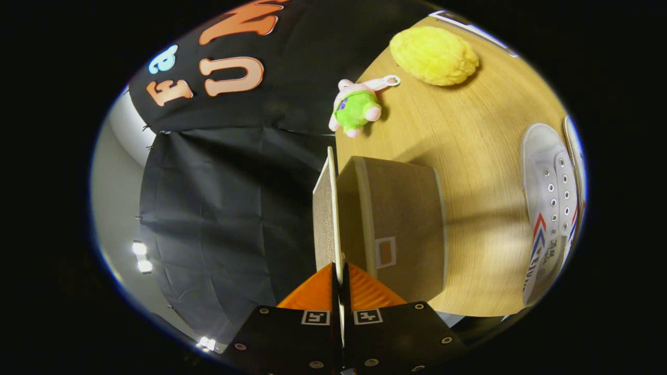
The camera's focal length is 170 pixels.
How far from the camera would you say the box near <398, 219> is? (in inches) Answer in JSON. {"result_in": 7.8}
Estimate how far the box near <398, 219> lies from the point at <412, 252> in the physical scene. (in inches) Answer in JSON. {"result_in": 2.3}
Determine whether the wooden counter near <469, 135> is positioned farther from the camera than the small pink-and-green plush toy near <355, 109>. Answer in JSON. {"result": false}
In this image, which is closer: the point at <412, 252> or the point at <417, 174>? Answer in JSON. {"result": "point at <412, 252>"}
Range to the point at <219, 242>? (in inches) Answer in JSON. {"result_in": 29.7}
